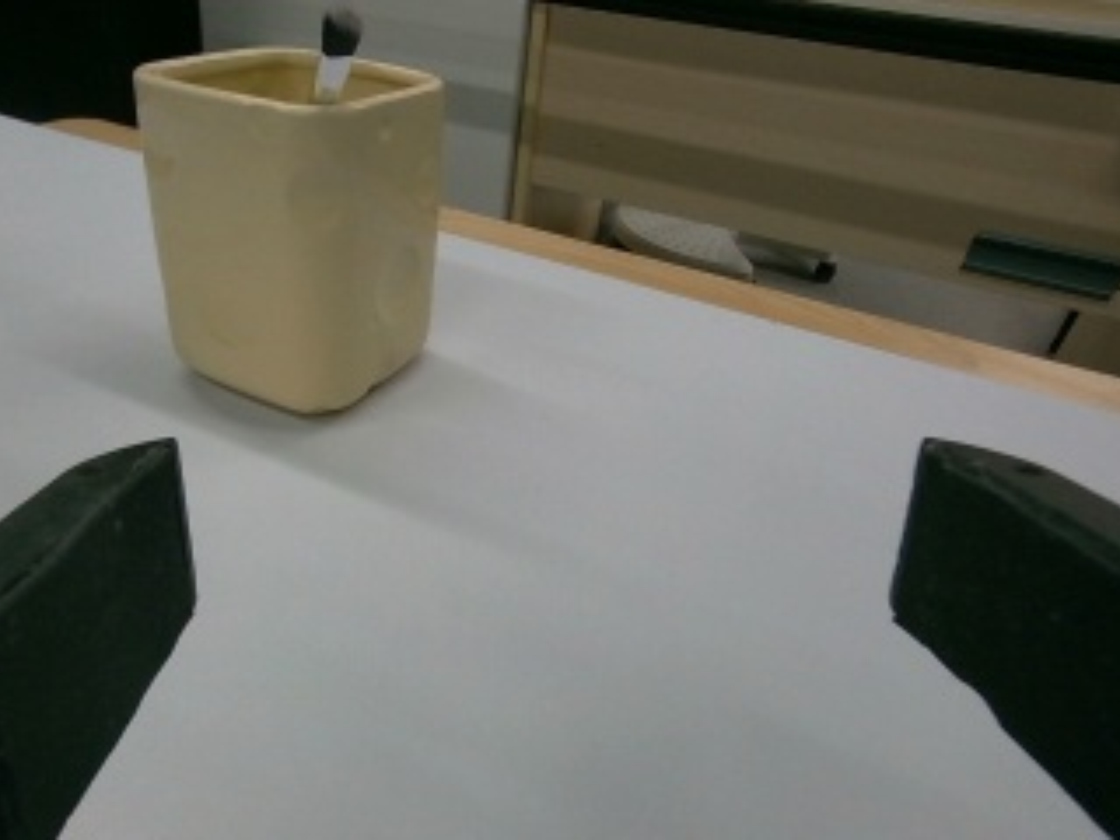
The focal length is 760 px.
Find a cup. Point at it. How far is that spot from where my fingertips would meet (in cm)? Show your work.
Where the fingertips would meet: pixel (534, 463), depth: about 11.2 cm
Cup: pixel (288, 222), depth: about 22.9 cm
Ahead = object depth - fingertip depth = 22.9 - 11.2 = 11.7 cm
Right of the fingertips: about -6.5 cm
Down from the fingertips: about -6.6 cm
Distance = sqrt(ahead^2 + right^2 + down^2) = sqrt(11.7^2 + (-6.5)^2 + (-6.6)^2) = 14.9 cm
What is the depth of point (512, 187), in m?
1.532
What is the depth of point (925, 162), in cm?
120.3
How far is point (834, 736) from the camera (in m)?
0.185
